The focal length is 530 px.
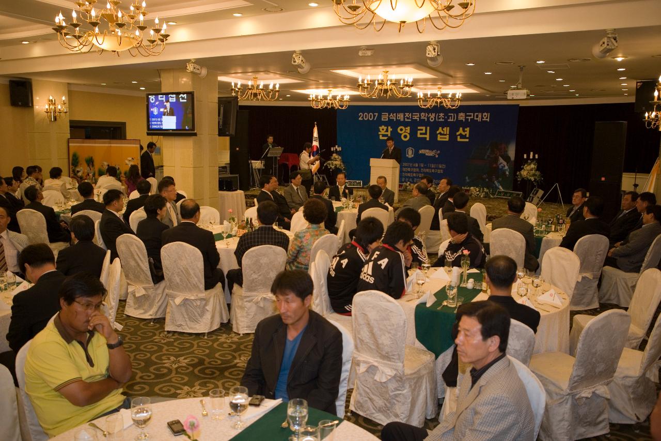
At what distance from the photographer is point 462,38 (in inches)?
261

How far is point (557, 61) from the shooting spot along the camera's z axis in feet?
27.6

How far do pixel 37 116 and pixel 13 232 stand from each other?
9.19 m

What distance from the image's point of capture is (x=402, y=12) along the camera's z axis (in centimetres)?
388

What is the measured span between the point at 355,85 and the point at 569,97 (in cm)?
737

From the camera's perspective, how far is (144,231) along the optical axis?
565cm

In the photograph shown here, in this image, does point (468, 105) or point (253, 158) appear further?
point (253, 158)

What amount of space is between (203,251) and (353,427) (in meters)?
3.33

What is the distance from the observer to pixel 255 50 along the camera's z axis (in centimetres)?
818

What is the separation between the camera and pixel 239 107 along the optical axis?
70.3ft

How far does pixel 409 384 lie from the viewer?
3611 millimetres

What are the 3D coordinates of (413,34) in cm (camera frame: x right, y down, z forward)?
(109, -244, 691)

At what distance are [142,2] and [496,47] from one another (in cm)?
464

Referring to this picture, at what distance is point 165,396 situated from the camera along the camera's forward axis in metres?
4.11

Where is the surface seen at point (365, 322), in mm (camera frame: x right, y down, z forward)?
(239, 702, 3619)

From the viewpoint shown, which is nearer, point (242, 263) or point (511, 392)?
point (511, 392)

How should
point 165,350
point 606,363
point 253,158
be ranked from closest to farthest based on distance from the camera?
point 606,363 < point 165,350 < point 253,158

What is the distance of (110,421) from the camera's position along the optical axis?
2068 millimetres

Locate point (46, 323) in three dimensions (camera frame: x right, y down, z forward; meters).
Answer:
(-1.80, 0.65, 3.35)

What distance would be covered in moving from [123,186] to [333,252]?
7.54 m

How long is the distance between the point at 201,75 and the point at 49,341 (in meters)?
7.73

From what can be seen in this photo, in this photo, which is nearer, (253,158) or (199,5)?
(199,5)

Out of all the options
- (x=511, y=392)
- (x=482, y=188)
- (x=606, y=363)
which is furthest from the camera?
(x=482, y=188)
